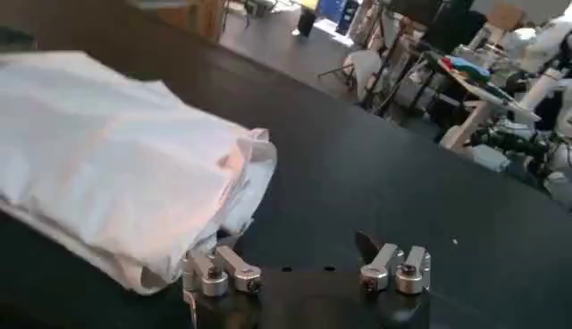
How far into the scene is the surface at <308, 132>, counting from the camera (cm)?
Depth: 46.4 cm.

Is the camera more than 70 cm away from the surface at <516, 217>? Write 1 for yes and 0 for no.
0

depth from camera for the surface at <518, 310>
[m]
It's about 0.313 m away.

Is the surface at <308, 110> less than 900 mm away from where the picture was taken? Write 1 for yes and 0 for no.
1

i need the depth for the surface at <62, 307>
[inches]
About 7.1 in.

